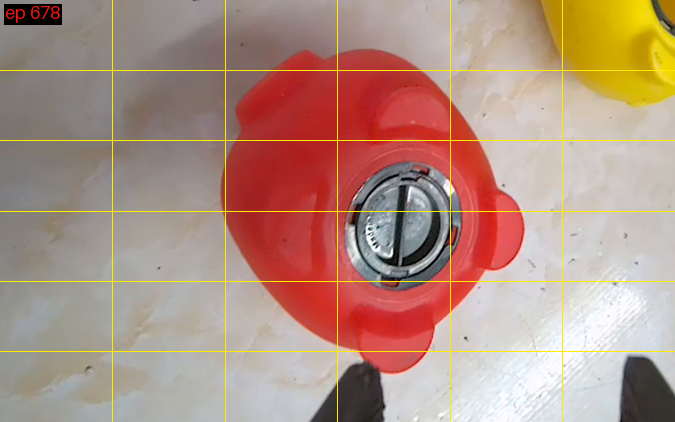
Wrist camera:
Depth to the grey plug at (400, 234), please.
approximately 22.4cm
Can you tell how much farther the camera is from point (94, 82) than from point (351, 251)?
approximately 9.4cm
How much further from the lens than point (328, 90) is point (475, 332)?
approximately 9.1cm
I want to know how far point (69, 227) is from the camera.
approximately 31.4cm
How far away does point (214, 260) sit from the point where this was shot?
approximately 31.4cm
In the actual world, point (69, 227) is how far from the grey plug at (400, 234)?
approximately 16.9cm
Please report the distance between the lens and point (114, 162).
approximately 31.3cm
